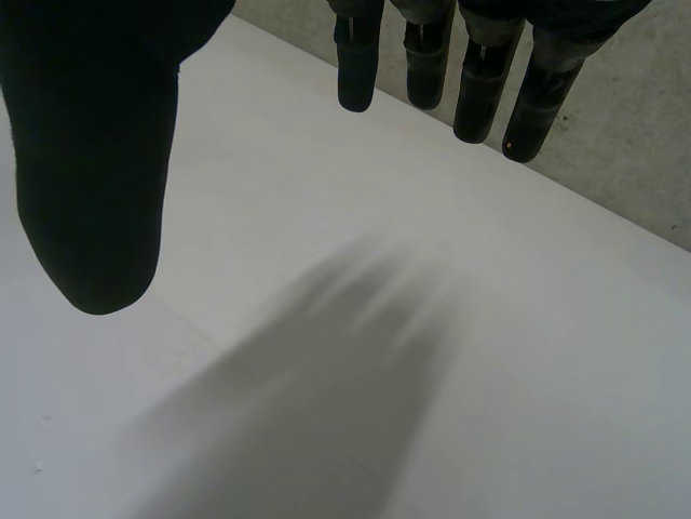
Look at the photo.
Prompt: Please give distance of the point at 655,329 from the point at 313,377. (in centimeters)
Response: Roughly 31.5 cm

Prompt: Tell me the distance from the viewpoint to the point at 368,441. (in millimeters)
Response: Roughly 192 mm

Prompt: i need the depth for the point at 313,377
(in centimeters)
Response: Roughly 20.7 cm

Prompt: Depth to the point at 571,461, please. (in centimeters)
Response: Roughly 22.0 cm

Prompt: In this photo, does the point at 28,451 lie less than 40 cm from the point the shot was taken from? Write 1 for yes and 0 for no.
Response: 1

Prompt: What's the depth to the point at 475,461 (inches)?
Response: Roughly 8.0 in

